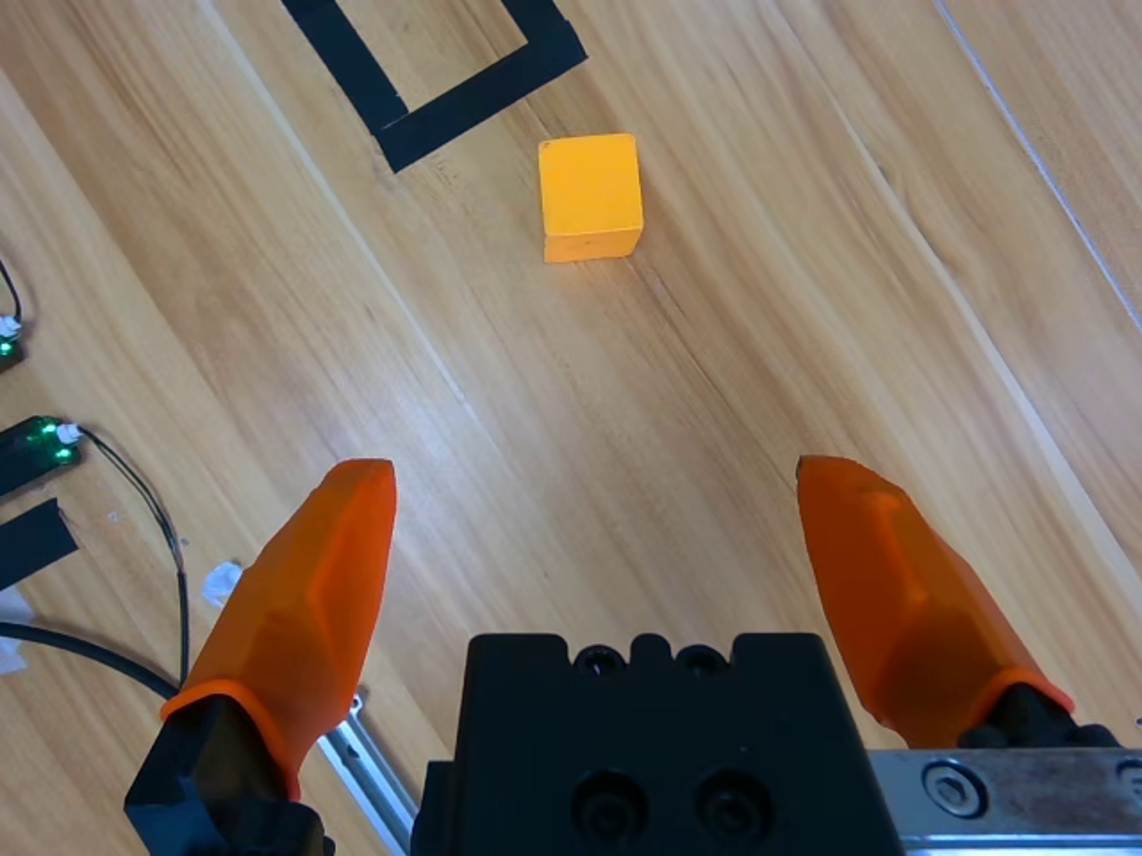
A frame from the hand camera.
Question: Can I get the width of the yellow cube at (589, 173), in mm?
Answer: Around 39 mm

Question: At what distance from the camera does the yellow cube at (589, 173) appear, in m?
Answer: Around 0.274 m

